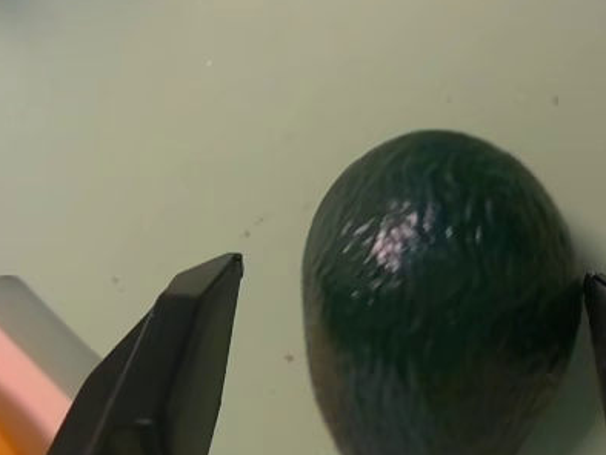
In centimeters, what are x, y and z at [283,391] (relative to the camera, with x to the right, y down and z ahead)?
(-0.6, 4.9, 18.0)

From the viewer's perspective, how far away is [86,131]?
0.21 metres

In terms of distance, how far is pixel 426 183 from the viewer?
0.10 meters

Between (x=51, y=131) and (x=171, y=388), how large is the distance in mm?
161

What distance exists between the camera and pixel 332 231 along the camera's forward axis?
0.364 feet

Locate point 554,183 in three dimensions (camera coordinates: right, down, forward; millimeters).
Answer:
(61, -11, 142)

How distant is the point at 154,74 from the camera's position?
198mm

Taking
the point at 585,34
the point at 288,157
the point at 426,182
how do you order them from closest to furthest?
1. the point at 426,182
2. the point at 585,34
3. the point at 288,157

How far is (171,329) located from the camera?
9.6 cm

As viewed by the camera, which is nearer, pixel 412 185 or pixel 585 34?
pixel 412 185

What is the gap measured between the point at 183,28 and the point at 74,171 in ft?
0.21

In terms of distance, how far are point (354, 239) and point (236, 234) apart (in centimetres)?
8.5

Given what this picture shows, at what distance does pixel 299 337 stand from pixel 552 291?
0.09m

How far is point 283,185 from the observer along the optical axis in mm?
178

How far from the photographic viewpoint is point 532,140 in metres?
0.14

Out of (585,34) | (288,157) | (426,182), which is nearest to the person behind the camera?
(426,182)

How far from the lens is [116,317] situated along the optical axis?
210mm

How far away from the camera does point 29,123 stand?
225mm

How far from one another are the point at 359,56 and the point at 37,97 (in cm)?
12.1

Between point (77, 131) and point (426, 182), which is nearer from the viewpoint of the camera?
point (426, 182)

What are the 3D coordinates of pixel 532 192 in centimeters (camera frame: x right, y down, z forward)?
(4.2, -0.6, 10.7)

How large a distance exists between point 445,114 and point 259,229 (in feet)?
0.21
